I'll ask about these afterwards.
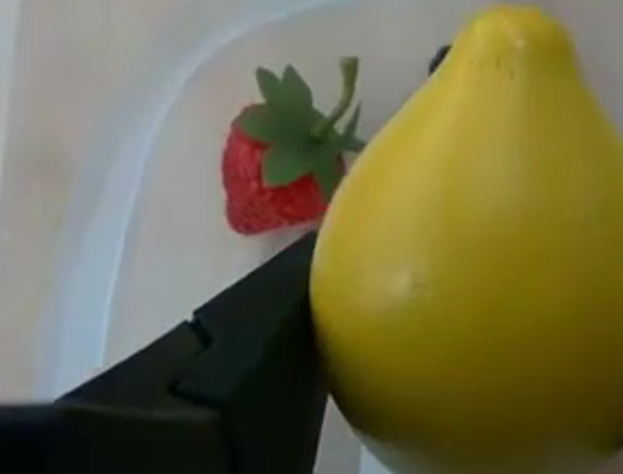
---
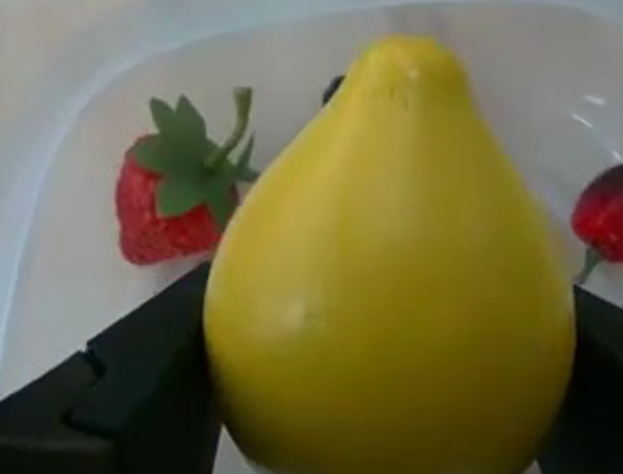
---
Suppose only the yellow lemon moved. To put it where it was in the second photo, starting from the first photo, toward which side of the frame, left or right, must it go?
Left.

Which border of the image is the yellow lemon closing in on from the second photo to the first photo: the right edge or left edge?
Right edge.

